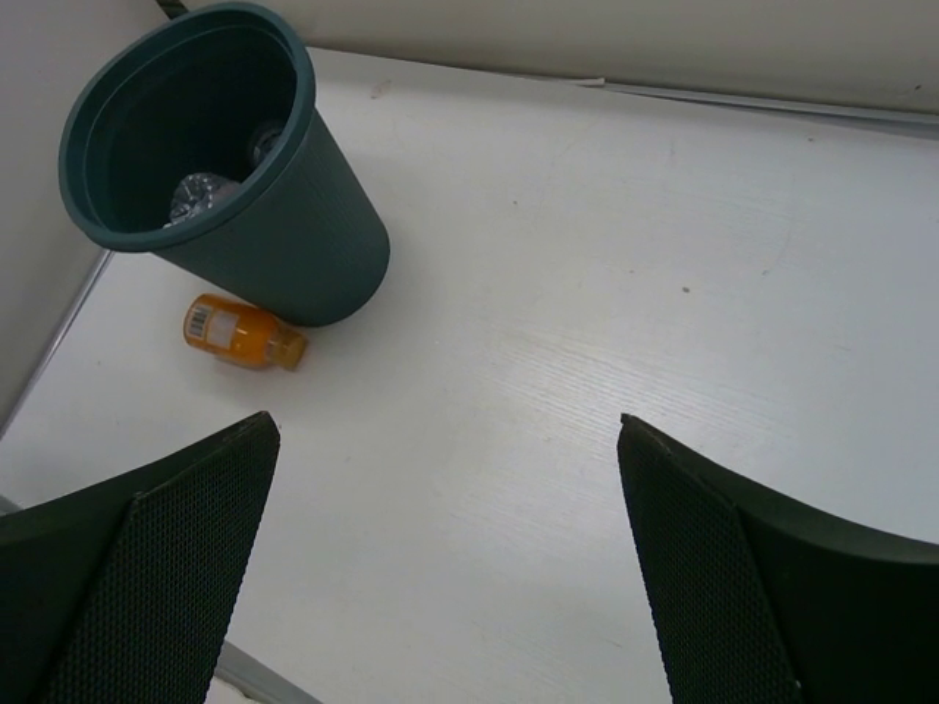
Prompt: The camera defines the axes x right, y up, z backward. What's the position of the short orange bottle relative to it in millimetres?
Response: [-237, 28, -599]

